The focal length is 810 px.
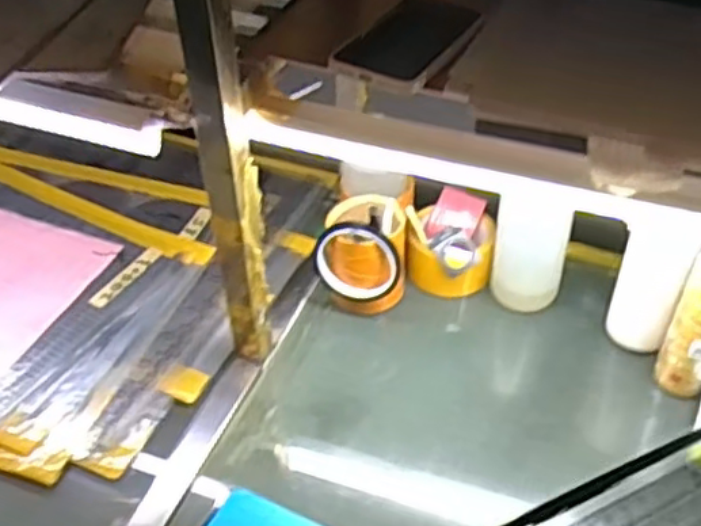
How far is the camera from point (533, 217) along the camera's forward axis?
80.4 cm

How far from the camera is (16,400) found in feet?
2.573

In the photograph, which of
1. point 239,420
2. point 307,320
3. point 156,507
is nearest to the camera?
point 156,507

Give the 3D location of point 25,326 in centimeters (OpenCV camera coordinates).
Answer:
(-33.7, 6.5, 83.8)

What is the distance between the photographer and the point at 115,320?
33.40 inches

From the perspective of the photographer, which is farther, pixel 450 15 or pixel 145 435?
pixel 145 435

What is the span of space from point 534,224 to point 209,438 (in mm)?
380

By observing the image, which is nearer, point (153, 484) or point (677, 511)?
point (677, 511)

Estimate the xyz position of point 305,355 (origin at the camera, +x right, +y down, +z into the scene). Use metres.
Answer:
(-0.046, 0.096, 0.833)

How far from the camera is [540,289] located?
84.7 cm

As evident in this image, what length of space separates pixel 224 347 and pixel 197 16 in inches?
14.69

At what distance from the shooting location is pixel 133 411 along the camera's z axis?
772 mm

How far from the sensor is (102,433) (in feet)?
2.476

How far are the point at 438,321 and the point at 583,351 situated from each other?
164 mm

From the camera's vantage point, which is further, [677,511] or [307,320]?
[307,320]

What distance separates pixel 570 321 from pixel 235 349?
361mm

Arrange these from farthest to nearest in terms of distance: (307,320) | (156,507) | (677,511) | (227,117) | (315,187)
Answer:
(315,187), (307,320), (156,507), (227,117), (677,511)

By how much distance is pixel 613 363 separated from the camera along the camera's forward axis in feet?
2.808

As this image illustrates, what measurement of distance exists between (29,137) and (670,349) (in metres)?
0.808

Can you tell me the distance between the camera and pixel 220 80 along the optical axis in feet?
1.976

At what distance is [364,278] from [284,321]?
0.099 meters

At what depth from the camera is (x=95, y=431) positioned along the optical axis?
2.482 feet

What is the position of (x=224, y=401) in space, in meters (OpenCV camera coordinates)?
(-0.123, 0.136, 0.787)
